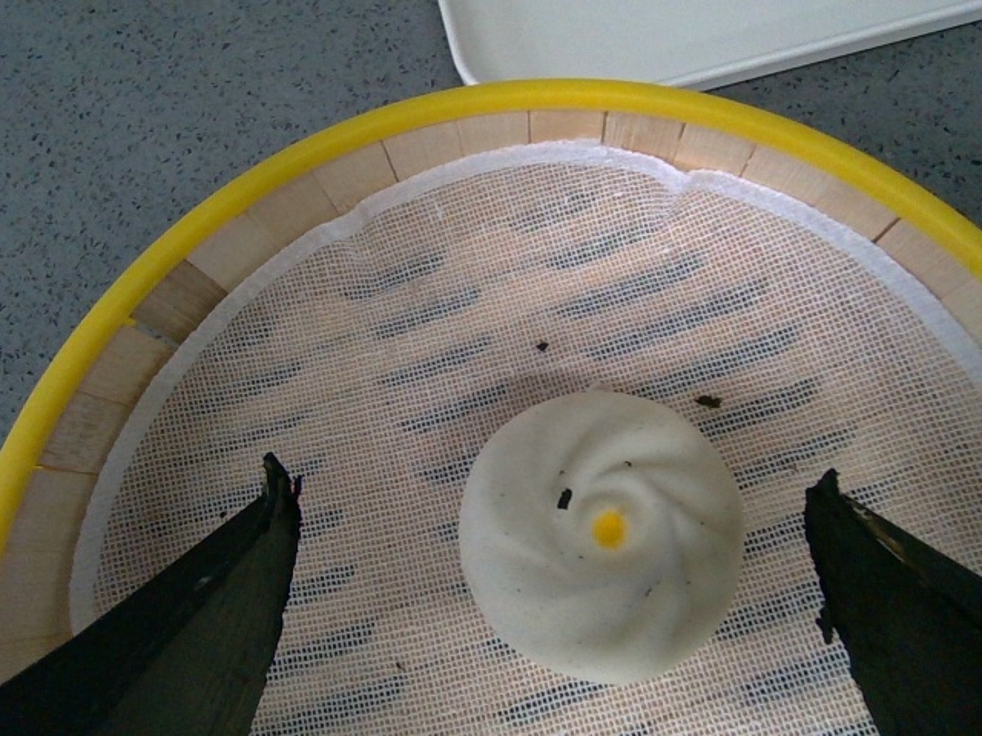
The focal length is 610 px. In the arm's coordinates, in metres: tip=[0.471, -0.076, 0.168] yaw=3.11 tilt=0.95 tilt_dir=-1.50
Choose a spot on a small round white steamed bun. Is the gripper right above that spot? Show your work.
Small round white steamed bun: pixel (602, 514)
Spot straight below the gripper: (545, 515)
Offset right in the picture: about 0.010 m
Offset up in the picture: about 0.000 m
Picture right, in the arm's axes = (cos(yaw), sin(yaw)) = (cos(3.11), sin(3.11)) = (-1.000, 0.032)
Picture up, in the arm's axes = (-sin(yaw), cos(yaw)) = (-0.032, -1.000)
Move = offset right * picture right + offset up * picture up = 0.010 * (-1.000, 0.032) + 0.000 * (-0.032, -1.000) = (-0.010, 0.000) m
Goal = tip + move = (0.471, -0.076) + (-0.010, 0.000) = (0.461, -0.076) m
Distance to move = sqrt((-0.010)^2 + 0.000^2) = 0.010 m
Lined up (within 0.02 m)? 0.010 < 0.02, so yes
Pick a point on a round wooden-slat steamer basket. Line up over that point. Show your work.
Round wooden-slat steamer basket: pixel (72, 417)
Spot straight below the gripper: (545, 515)
Offset right in the picture: about -0.099 m
Offset up in the picture: about 0.021 m
Picture right, in the arm's axes = (cos(yaw), sin(yaw)) = (cos(3.11), sin(3.11)) = (-1.000, 0.032)
Picture up, in the arm's axes = (-sin(yaw), cos(yaw)) = (-0.032, -1.000)
Move = offset right * picture right + offset up * picture up = -0.099 * (-1.000, 0.032) + 0.021 * (-0.032, -1.000) = (0.098, -0.024) m
Goal = tip + move = (0.471, -0.076) + (0.098, -0.024) = (0.569, -0.100) m
Distance to move = sqrt(0.098^2 + (-0.024)^2) = 0.101 m
Lined up before the move (within 0.02 m)? 0.101 >= 0.02, so no
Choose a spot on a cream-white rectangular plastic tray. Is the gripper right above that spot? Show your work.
Cream-white rectangular plastic tray: pixel (700, 45)
Spot straight below the gripper: (545, 515)
Offset right in the picture: about 0.056 m
Offset up in the picture: about 0.169 m
Picture right, in the arm's axes = (cos(yaw), sin(yaw)) = (cos(3.11), sin(3.11)) = (-1.000, 0.032)
Picture up, in the arm's axes = (-sin(yaw), cos(yaw)) = (-0.032, -1.000)
Move = offset right * picture right + offset up * picture up = 0.056 * (-1.000, 0.032) + 0.169 * (-0.032, -1.000) = (-0.061, -0.167) m
Goal = tip + move = (0.471, -0.076) + (-0.061, -0.167) = (0.410, -0.243) m
Distance to move = sqrt((-0.061)^2 + (-0.167)^2) = 0.178 m
Lined up (within 0.02 m)? 0.178 >= 0.02, so no
